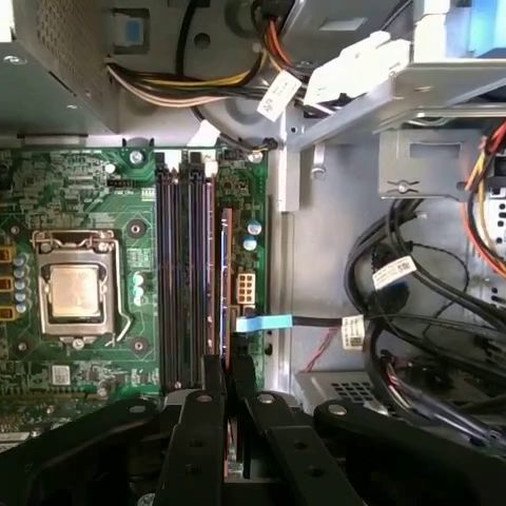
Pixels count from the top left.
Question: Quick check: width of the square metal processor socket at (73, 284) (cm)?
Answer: About 3.1cm, judging by the image.

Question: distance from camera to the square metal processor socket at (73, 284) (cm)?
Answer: Close to 25.7cm.

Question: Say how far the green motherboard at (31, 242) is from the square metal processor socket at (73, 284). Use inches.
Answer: Roughly 1.4in in a straight line.

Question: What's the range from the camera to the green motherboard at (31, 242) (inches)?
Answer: 10.1in or so.

